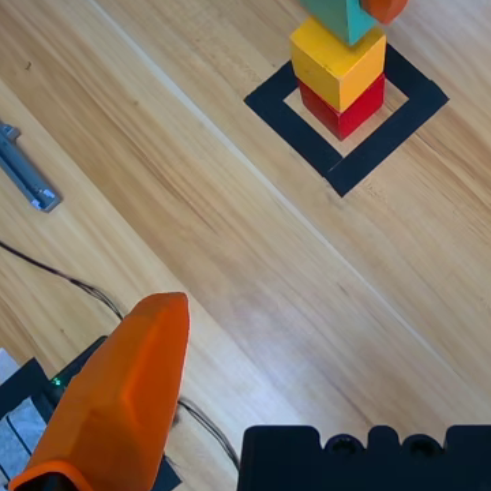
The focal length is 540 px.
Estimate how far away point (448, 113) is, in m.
0.37
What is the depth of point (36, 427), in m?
0.34
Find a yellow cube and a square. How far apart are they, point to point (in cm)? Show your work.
Yellow cube: at (338, 71), depth ≈ 29.5 cm
Square: at (344, 172), depth ≈ 36.8 cm
Offset in the image plane ≈ 4.2 cm
Depth offset = 36.8 − 29.5 = 7.3 cm
Distance = √(offset in the image plane² + depth offset²) = √(4.2² + 7.3²) = 8.4 cm
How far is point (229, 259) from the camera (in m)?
0.36
